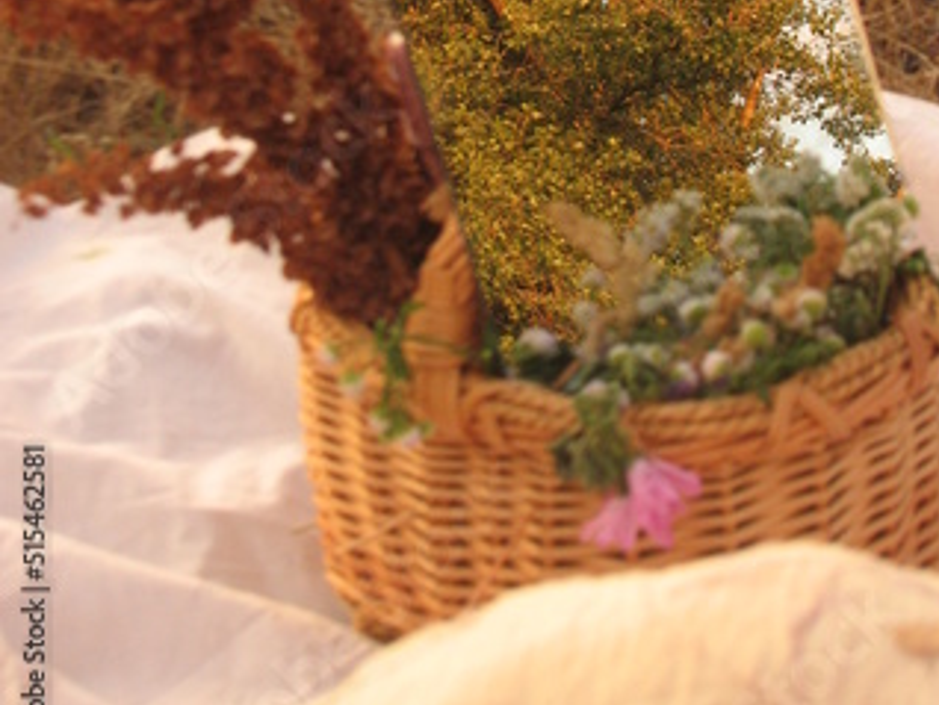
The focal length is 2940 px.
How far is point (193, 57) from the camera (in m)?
1.038
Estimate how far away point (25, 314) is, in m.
1.330
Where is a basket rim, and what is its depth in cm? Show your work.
Location: (689, 417)
Edges: (311, 364), (937, 376)
Span in the image = √((937 - 311)² + (376 - 364)²) = 626 px
True span ≈ 23.2 cm
Distance from the camera = focal length · true span / span in the image = 2940 · 23.2 / 626 = 109.0 cm
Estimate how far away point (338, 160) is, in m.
1.075
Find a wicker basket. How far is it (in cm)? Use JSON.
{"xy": [535, 517], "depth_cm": 110.1}
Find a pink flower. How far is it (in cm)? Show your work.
Location: (642, 505)
Edges: (589, 544), (692, 473)
Span in the image = √((692 - 589)² + (544 - 473)²) = 125 px
True span ≈ 4.6 cm
Distance from the camera = focal length · true span / span in the image = 2940 · 4.6 / 125 = 108.2 cm
